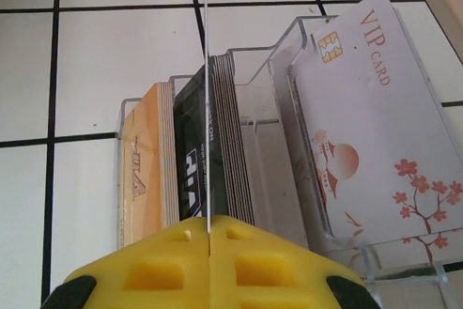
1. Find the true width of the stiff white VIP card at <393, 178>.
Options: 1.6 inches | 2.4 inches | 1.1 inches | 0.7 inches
1.6 inches
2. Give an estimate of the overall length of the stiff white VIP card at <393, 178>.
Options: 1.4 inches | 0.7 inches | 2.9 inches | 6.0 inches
2.9 inches
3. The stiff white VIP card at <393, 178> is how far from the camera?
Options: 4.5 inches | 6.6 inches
4.5 inches
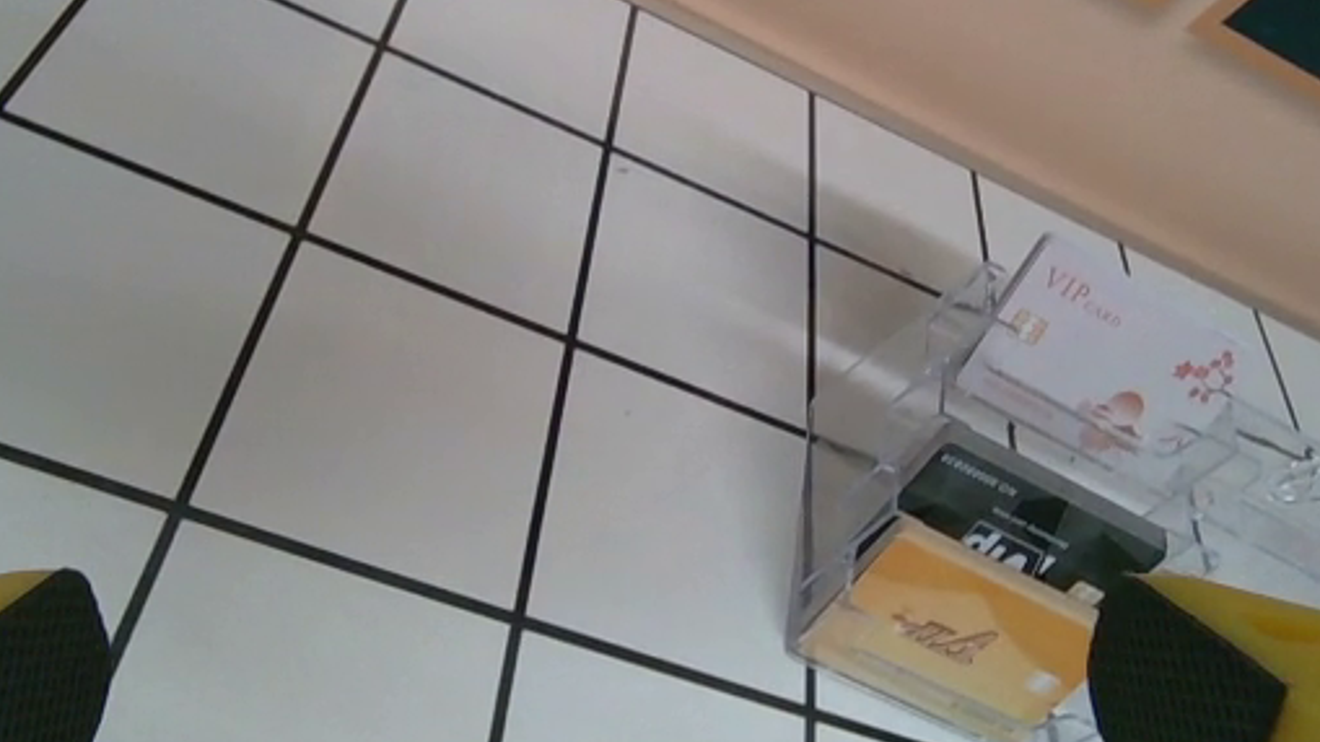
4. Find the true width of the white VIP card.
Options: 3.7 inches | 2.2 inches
2.2 inches
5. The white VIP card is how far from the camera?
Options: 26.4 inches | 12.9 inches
12.9 inches
